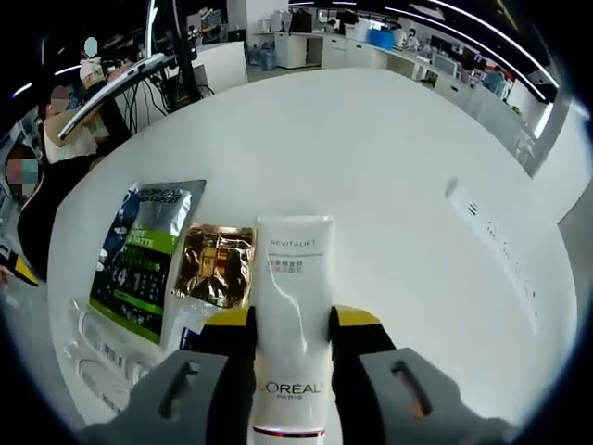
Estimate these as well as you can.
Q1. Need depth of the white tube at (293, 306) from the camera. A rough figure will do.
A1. 10 centimetres

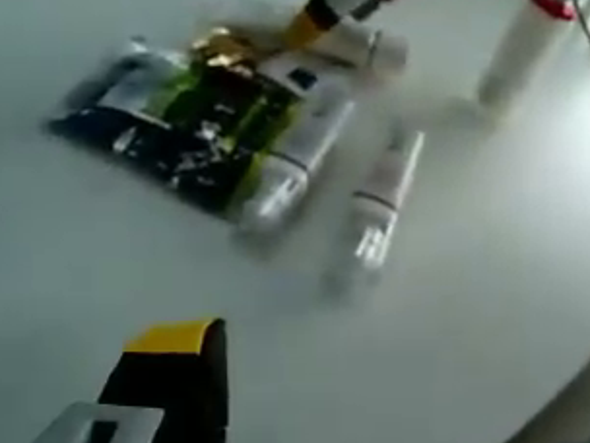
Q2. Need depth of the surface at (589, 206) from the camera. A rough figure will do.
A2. 29 centimetres

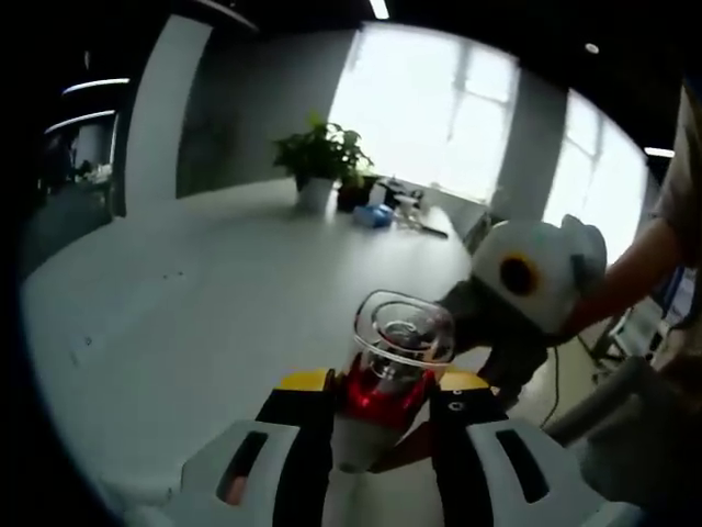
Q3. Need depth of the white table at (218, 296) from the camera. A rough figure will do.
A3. 30 centimetres

